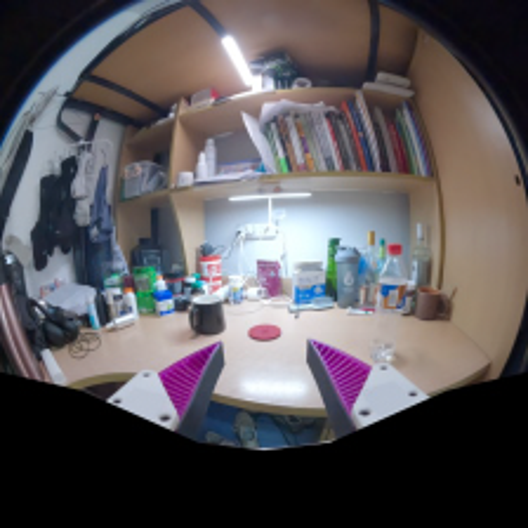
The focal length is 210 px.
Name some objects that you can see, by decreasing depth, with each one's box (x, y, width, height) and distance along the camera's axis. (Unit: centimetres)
1. red white canister: [200, 255, 22, 25], 91.2 cm
2. green glass bottle: [325, 238, 17, 61], 81.8 cm
3. gray shaker bottle: [335, 245, 26, 64], 68.8 cm
4. book: [269, 120, 21, 54], 67.0 cm
5. blue glue bottle: [153, 276, 21, 40], 66.8 cm
6. book: [276, 116, 21, 56], 63.0 cm
7. book: [299, 113, 29, 59], 61.9 cm
8. book: [285, 113, 21, 59], 61.4 cm
9. book: [309, 111, 28, 61], 59.9 cm
10. red round coaster: [248, 325, 32, 17], 55.6 cm
11. black mug: [189, 295, 37, 40], 54.7 cm
12. book: [372, 106, 26, 66], 51.6 cm
13. book: [356, 90, 26, 82], 51.0 cm
14. brown mug: [415, 288, 35, 33], 50.1 cm
15. clear plastic bottle: [370, 245, 38, 118], 35.9 cm

